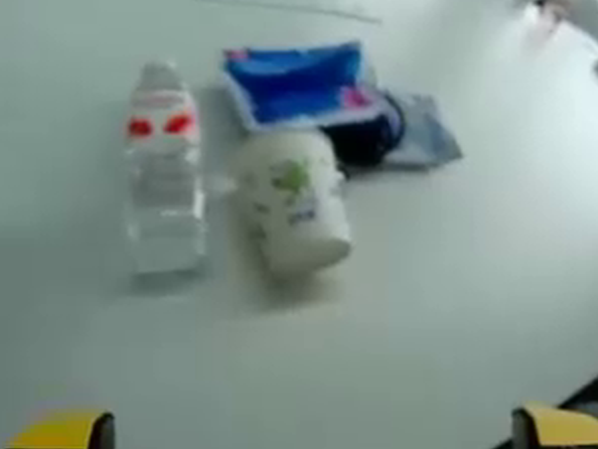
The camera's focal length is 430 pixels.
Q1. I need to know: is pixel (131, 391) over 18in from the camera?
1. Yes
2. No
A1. 2

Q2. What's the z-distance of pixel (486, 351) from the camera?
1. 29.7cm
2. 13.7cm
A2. 1

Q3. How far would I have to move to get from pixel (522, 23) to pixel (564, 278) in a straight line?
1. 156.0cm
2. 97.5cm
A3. 2

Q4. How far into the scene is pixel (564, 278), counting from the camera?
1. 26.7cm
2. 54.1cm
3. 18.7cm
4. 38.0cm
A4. 4

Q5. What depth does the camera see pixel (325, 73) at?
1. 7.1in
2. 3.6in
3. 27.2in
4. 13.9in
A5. 4

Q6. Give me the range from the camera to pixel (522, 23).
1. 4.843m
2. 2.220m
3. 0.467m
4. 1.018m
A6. 4

